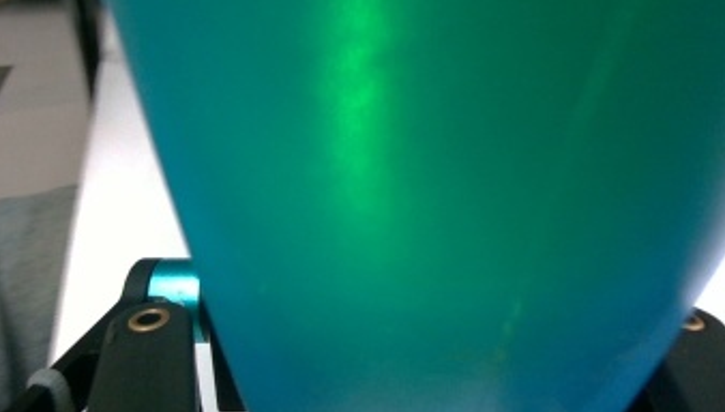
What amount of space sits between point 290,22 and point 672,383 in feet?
0.23

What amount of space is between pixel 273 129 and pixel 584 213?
0.100 feet

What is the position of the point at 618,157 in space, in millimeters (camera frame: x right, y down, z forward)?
(23, -4, 43)

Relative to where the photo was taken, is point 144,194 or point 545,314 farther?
point 144,194

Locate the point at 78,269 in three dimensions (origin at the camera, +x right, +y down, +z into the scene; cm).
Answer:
(-14.5, 3.2, 22.7)

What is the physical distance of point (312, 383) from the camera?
64mm

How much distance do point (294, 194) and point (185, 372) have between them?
3.7 centimetres

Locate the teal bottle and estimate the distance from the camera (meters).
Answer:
(438, 162), 0.042 meters

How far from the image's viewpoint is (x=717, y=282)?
0.25 meters

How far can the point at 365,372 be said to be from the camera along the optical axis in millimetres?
60

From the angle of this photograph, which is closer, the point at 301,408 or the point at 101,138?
the point at 301,408

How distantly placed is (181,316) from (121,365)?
14 mm

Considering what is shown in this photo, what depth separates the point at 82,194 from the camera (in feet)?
0.85

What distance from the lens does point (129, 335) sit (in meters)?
0.07

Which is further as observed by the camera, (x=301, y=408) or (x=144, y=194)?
(x=144, y=194)

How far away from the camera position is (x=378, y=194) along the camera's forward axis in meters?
0.04

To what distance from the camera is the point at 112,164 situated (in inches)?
10.97

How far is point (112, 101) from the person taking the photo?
1.045ft
